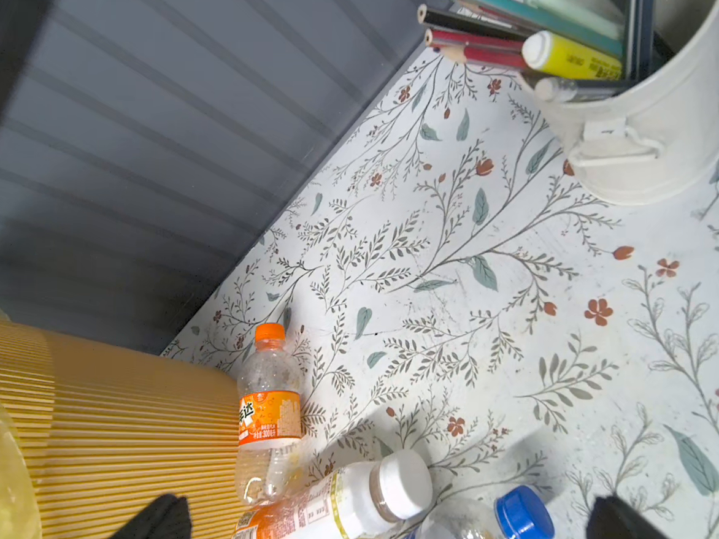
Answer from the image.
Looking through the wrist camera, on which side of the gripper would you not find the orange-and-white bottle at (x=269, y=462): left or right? Right
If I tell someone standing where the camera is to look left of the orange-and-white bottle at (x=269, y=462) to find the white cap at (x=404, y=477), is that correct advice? No
